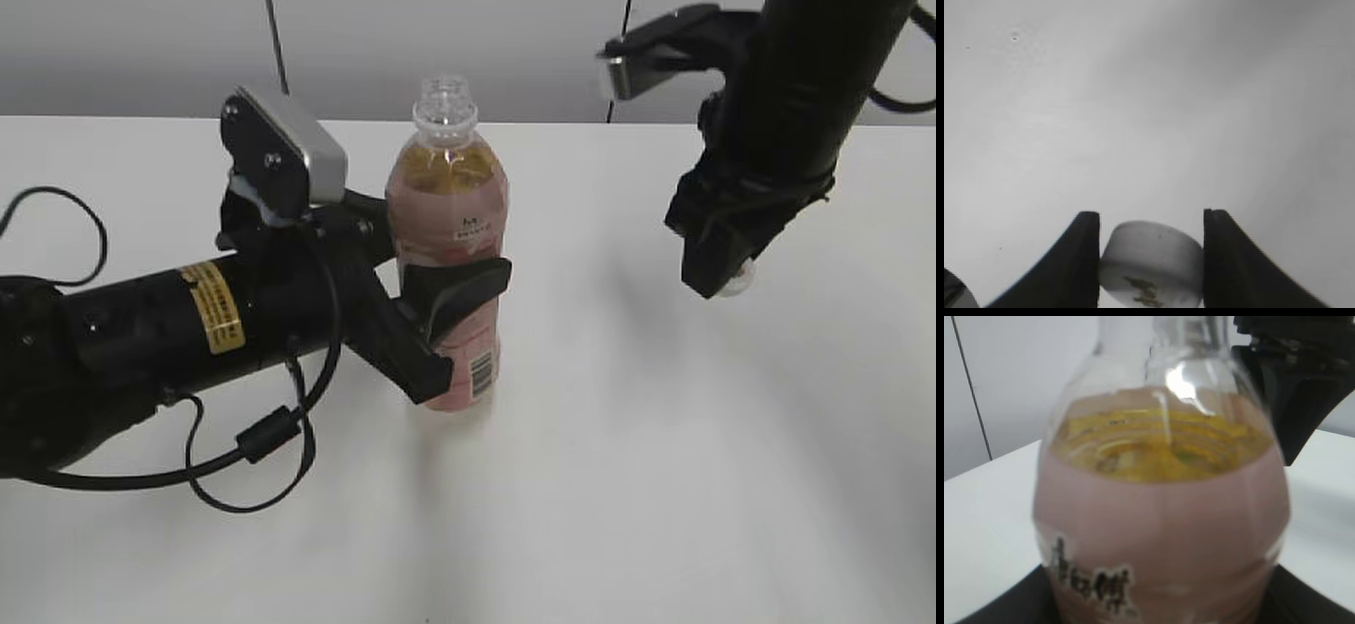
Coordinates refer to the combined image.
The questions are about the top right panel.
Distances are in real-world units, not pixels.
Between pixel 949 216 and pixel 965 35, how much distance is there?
11.9cm

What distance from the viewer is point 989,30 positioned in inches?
9.32

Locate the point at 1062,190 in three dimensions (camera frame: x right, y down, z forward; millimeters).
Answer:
(-56, 23, 267)

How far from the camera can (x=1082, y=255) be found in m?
0.092

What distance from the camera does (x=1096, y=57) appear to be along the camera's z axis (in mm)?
238

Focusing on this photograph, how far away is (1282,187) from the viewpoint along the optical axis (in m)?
0.255

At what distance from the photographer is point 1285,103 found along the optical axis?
0.238m

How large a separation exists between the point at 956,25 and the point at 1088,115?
8.7 cm

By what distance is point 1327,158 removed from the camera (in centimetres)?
24.7

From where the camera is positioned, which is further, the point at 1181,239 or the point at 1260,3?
the point at 1260,3

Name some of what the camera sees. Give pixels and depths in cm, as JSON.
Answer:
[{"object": "small white cap", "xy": [1151, 268], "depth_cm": 10.2}]

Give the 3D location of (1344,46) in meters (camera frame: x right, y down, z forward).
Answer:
(0.106, -0.058, 0.226)

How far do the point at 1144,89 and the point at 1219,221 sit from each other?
14.6 cm

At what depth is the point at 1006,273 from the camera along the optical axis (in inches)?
11.48

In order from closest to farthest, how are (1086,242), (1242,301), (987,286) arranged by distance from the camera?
(1242,301) → (1086,242) → (987,286)

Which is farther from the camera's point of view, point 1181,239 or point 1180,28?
point 1180,28

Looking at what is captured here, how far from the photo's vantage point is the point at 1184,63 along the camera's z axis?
9.27 inches

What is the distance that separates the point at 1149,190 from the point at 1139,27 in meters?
0.098
